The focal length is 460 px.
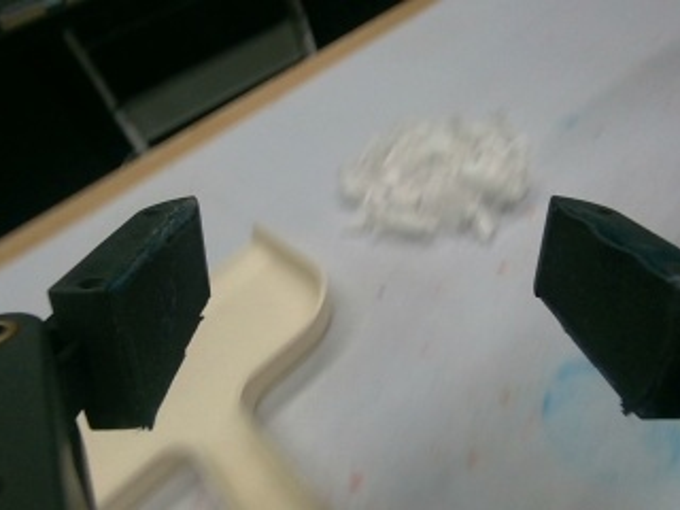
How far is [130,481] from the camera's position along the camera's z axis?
8.02 inches

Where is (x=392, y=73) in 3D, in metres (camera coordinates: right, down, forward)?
(0.049, -0.172, 0.436)

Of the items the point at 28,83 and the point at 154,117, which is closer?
the point at 28,83

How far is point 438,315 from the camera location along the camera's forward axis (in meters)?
0.222

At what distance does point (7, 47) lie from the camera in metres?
0.882

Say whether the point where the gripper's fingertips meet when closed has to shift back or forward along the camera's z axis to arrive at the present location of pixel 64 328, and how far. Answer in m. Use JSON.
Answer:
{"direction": "back", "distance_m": 0.037}

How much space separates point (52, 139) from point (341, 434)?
5.500ft

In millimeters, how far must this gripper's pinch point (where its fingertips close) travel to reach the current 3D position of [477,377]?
115

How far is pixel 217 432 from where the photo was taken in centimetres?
21.0

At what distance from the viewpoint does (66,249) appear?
0.362 metres

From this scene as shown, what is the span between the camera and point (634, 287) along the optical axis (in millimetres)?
77

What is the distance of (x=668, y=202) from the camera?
9.13 inches

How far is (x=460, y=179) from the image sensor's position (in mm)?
293

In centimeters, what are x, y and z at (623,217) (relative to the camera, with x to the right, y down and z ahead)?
(5.7, -0.8, 9.2)

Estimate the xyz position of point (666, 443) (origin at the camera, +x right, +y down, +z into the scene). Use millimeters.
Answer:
(114, 65, 157)

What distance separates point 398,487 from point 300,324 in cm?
9.6

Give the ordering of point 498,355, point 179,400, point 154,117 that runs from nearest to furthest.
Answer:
point 498,355, point 179,400, point 154,117

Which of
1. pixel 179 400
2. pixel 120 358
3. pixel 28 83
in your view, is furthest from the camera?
pixel 28 83

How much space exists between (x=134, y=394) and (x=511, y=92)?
356 mm

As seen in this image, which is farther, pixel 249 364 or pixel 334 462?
pixel 249 364

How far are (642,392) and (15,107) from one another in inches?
69.50

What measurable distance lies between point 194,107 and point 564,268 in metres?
1.767

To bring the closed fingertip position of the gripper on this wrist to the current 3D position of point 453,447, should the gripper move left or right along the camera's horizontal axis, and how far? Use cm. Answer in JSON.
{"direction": "right", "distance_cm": 3.7}

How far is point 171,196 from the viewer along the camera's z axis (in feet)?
1.246

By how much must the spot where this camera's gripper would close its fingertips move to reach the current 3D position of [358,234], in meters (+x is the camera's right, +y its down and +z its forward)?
(0.004, -0.008, 0.173)

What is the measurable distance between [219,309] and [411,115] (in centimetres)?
21.6
